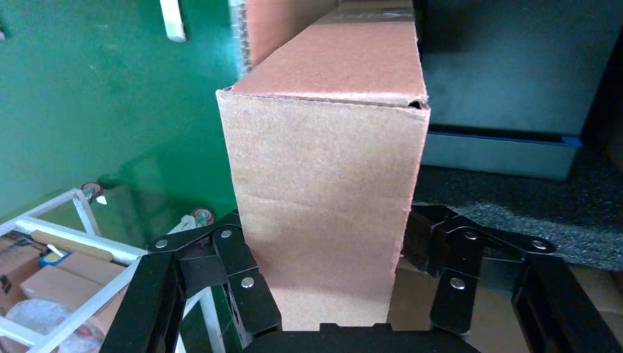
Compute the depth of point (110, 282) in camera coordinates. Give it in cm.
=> 109.4 centimetres
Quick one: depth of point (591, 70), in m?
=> 0.354 metres
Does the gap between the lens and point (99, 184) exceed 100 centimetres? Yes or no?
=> Yes
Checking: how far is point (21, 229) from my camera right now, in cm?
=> 129.2 centimetres
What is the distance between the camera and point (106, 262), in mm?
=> 1173 millimetres
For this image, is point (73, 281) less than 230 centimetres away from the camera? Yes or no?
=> Yes
